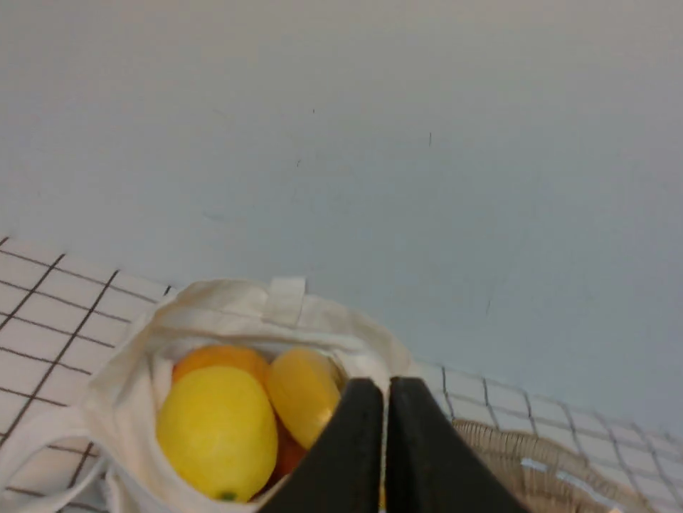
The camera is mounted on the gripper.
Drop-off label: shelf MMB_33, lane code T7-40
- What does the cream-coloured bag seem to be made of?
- It seems to be made of a soft cloth, such as cotton canvas.
- How far back from the lens is pixel column 191, row 326 (mm)?
- about 430 millimetres
- I want to know how far pixel column 496, row 331 is from the camera. In mm, please.
- about 641 millimetres
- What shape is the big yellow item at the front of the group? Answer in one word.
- Round
- Tell me if the bag at column 130, row 355 is farther away than pixel column 461, row 26.
- no
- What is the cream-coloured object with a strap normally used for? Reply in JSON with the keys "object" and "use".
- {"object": "cloth bag", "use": "carrying groceries or other items"}
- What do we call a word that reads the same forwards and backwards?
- A word that reads the same in both directions is called a palindrome.
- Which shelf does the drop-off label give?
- Shelf MMB_33
